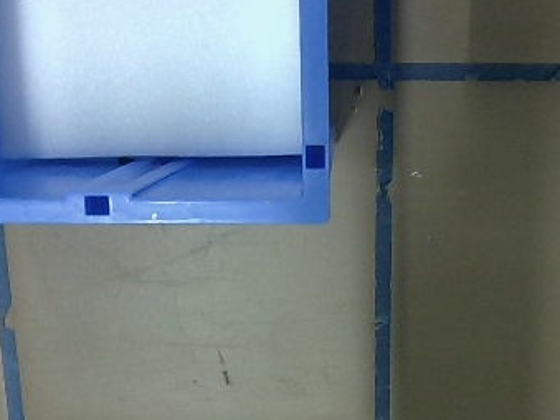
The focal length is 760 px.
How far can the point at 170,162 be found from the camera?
0.445 metres

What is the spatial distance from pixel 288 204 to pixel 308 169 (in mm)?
17

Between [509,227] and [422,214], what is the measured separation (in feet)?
0.182

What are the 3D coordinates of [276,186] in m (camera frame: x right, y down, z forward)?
(-0.001, -0.011, 0.373)

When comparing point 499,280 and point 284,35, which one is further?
point 499,280

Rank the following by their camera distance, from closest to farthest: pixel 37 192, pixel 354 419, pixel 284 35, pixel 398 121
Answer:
pixel 37 192, pixel 284 35, pixel 398 121, pixel 354 419

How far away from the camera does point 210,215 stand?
33.8 cm

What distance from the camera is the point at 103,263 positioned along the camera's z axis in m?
0.494

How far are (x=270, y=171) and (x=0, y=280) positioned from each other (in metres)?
0.203

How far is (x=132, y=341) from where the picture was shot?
501mm

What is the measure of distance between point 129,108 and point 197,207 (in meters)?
0.125

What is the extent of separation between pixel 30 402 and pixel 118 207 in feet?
0.773

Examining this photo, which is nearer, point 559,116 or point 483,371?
point 559,116

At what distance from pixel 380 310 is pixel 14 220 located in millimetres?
231

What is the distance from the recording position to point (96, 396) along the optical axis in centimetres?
51.0

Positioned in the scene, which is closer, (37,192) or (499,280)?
(37,192)

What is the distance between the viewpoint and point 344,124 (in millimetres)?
464

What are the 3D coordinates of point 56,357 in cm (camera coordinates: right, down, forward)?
(-14.3, 9.6, 50.8)

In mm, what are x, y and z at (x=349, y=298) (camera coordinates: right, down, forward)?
(44, 56, 482)

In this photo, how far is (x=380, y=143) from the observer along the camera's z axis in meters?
0.463

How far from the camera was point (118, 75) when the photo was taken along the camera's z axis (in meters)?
0.439

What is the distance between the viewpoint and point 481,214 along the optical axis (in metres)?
0.464

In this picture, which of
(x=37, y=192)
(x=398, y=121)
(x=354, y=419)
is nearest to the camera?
(x=37, y=192)
